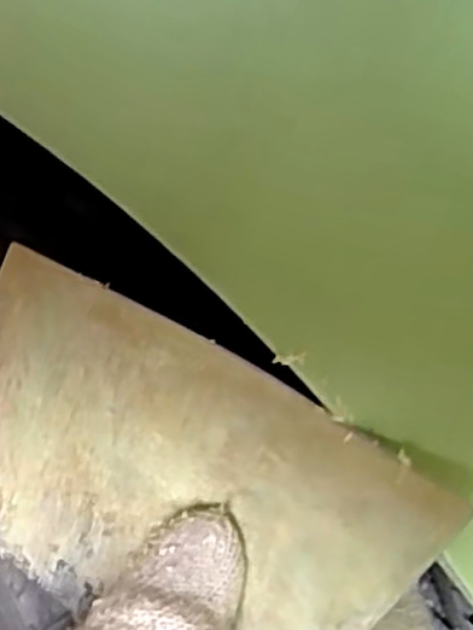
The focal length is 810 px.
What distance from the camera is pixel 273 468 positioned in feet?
0.529

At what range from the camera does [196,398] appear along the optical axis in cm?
17.9

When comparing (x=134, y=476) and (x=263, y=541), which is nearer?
(x=263, y=541)

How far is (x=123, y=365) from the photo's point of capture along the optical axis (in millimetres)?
191

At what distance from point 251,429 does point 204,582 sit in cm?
3.3

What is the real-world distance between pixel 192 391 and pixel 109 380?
24mm

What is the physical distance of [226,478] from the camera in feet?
0.559

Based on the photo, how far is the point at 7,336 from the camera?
0.695ft

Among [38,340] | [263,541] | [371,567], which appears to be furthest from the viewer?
[38,340]

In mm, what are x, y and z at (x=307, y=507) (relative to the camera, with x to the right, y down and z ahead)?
(13, 37, 152)

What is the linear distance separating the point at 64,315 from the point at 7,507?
5.1cm

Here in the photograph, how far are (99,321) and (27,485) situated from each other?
0.150ft

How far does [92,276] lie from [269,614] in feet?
0.307

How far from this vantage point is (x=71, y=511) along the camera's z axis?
0.191 m

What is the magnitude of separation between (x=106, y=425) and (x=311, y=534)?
64mm

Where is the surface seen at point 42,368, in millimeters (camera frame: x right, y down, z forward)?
(-49, 14, 204)

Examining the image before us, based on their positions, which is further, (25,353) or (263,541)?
(25,353)

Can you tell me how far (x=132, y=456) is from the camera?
0.610 feet

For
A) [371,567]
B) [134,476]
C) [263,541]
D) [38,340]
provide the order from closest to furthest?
[371,567] → [263,541] → [134,476] → [38,340]

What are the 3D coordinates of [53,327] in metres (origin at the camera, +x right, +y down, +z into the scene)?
(-0.046, 0.004, 0.205)

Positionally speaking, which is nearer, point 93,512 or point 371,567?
point 371,567

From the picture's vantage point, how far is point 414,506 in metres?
0.130

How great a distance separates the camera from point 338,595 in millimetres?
141
